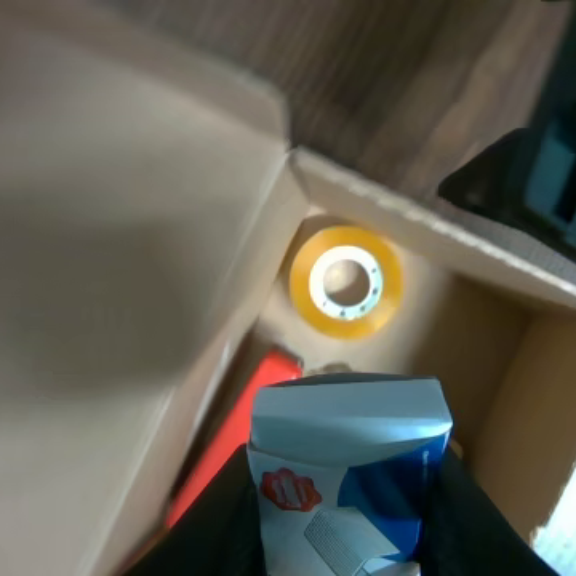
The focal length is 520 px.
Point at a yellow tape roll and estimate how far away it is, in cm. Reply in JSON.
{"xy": [348, 320], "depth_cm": 25.8}
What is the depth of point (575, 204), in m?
0.13
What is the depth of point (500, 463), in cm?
22.8
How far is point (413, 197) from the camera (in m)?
0.27
